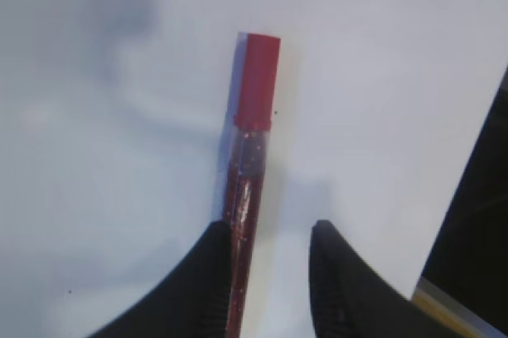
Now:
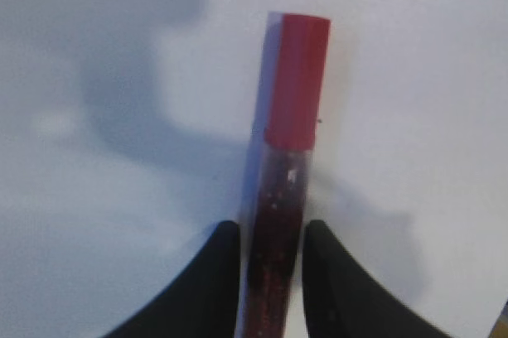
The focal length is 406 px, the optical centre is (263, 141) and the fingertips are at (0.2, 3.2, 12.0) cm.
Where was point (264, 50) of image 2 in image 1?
[235, 58]
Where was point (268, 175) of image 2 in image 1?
[235, 150]
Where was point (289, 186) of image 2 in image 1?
[251, 159]
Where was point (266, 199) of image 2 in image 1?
[234, 168]
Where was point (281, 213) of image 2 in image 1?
[245, 180]
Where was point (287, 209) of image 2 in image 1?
[250, 177]
